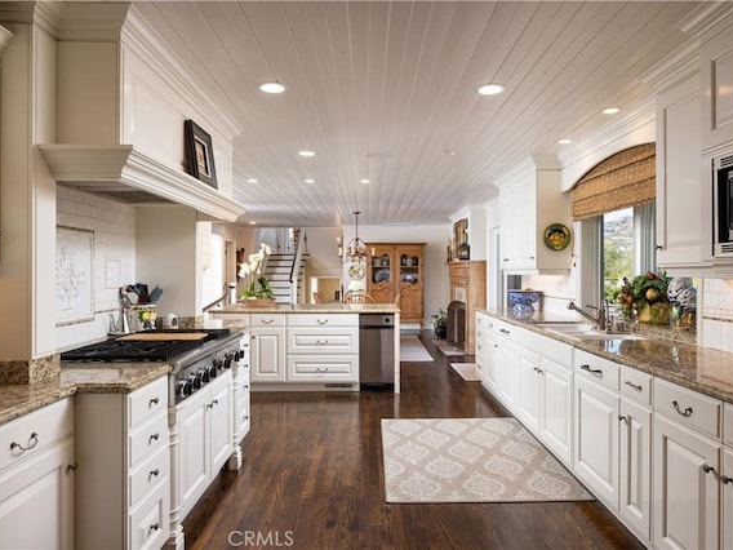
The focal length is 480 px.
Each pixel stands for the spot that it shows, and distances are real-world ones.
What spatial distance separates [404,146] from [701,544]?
11.1 ft

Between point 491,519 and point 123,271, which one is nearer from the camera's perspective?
point 491,519

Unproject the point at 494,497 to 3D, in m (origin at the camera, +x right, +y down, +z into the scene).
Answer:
(0.75, 1.31, 2.79)

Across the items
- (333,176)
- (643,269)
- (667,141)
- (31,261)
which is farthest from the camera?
(333,176)

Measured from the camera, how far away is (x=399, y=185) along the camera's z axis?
6.15m

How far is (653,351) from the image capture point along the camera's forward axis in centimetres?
250

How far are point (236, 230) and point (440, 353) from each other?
6.62m

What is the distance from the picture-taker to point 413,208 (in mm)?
8394

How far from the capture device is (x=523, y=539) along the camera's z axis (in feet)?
7.79

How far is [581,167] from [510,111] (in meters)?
1.28

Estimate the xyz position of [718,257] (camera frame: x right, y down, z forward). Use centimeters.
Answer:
(151, -7, 201)

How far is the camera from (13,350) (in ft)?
6.28

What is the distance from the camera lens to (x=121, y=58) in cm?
212

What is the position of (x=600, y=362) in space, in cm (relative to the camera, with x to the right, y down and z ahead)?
(127, 47, 256)

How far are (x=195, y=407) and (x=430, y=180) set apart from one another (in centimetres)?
410

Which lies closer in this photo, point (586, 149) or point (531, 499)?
point (531, 499)

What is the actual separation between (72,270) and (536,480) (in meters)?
2.99

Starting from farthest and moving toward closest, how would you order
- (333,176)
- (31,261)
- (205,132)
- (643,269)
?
(333,176)
(643,269)
(205,132)
(31,261)

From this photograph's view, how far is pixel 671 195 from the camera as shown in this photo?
2465 mm

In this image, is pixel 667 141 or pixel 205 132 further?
pixel 205 132

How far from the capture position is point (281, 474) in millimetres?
3182

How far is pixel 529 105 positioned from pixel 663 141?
0.87 meters

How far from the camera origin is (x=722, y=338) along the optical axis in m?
2.50
